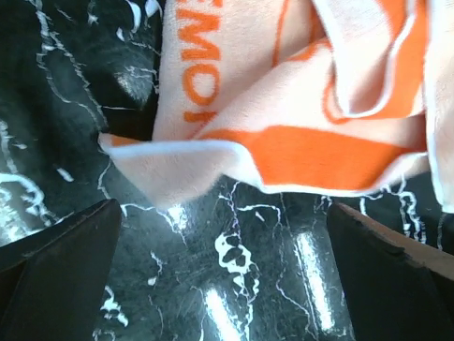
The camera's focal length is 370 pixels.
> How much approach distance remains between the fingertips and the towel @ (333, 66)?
12.6 cm
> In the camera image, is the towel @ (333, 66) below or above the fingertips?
Above
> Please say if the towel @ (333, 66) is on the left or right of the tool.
Right
